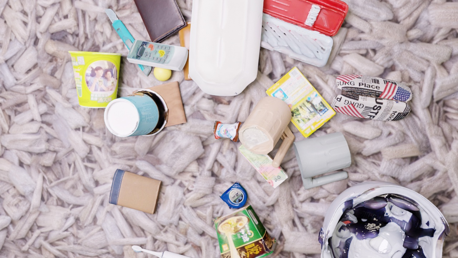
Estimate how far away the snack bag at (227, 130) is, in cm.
73.4
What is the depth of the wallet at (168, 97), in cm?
77.8
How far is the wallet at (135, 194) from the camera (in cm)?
79.2
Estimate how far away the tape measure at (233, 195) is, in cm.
77.1
